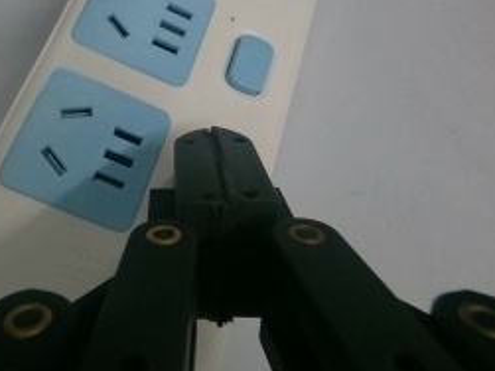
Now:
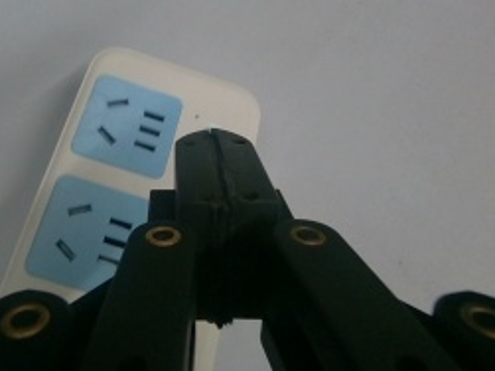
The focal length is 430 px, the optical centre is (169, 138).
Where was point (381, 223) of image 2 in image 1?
[435, 93]
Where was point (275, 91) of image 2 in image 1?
out of view
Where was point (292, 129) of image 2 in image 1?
out of view
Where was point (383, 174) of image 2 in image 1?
[440, 47]
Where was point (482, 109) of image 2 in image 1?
out of view
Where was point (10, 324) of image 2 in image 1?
on the gripper
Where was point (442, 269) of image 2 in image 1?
[494, 146]
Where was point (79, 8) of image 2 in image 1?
out of view
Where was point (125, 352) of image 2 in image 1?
on the gripper
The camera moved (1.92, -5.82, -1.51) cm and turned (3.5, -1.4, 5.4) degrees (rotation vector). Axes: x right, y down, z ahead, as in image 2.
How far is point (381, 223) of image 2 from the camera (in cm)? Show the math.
In image 1: (435, 93)
Lens distortion: small
Without the rotation = (435, 93) rotated by (-3.5, 1.4, -5.4) degrees = (444, 93)
Disparity in y = 93 - 223 = -130 px
Pixels from centre = 93 - 138 = -45 px
Depth = (focal length · move down - pixels from centre · move ahead) / disparity = (430 · (-5.82) - (-45) · (-1.51)) / (-130) = (-2502.6 - 67.95) / (-130) = -2570.55 / (-130) = 19.8 cm
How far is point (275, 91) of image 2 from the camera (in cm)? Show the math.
In image 1: out of view, so can't triangulate
Estimated depth ≈ 21.2 cm
